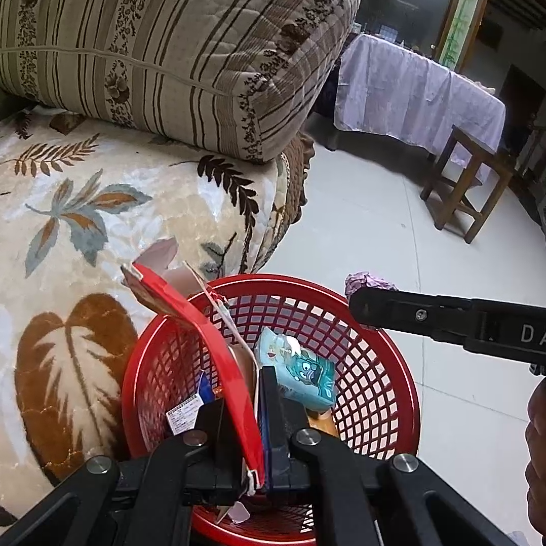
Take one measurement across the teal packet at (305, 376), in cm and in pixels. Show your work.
Actual size ≈ 8.2 cm
Edges: (255, 345), (336, 396)
Size in the image = √((336 - 255)² + (396 - 345)²) = 96 px
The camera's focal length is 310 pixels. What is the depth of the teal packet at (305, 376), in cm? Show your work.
Distance from the camera = focal length × actual size / size in the image = 310 × 8.2 / 96 = 26.5 cm
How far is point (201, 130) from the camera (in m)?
0.378
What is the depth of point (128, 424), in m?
0.159
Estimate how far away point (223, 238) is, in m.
0.321
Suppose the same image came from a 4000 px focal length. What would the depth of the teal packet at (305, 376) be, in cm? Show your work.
Distance from the camera = focal length × actual size / size in the image = 4000 × 8.2 / 96 = 341.7 cm
